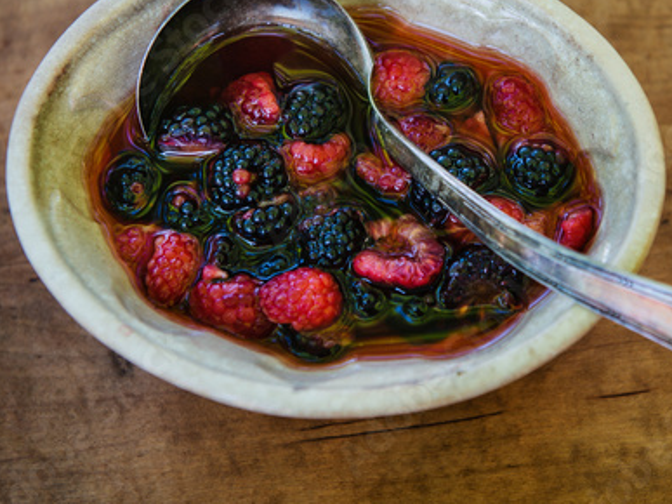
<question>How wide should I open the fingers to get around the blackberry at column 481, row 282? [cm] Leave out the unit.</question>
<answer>2.1</answer>
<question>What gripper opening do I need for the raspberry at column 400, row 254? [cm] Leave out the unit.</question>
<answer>2.0</answer>
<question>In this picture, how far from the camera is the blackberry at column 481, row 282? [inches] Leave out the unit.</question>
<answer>12.0</answer>
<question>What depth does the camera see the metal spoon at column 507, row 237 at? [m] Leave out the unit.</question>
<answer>0.283</answer>
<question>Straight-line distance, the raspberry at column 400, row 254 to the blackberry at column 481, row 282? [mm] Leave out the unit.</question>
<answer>26</answer>
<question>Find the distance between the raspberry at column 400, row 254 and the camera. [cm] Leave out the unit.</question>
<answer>31.4</answer>
